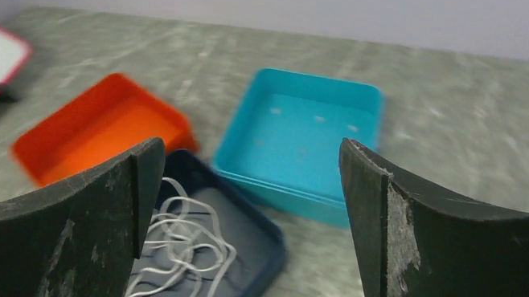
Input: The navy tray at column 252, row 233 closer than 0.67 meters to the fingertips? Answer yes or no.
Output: yes
